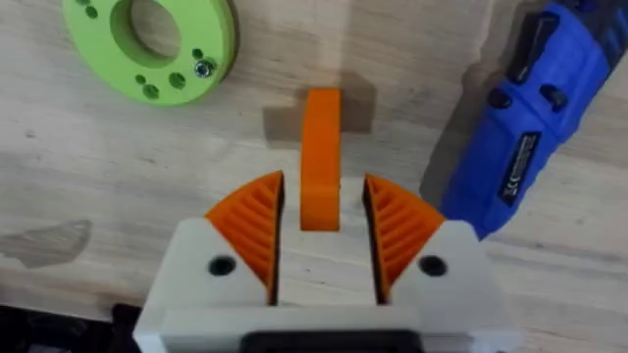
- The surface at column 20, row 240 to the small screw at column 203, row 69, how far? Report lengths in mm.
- 277 mm
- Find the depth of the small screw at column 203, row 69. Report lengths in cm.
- 20.5 cm
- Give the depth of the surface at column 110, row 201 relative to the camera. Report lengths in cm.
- 29.9 cm
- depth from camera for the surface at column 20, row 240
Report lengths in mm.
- 333 mm
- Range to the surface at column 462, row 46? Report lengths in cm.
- 21.3 cm
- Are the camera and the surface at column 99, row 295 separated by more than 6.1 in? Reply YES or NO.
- YES
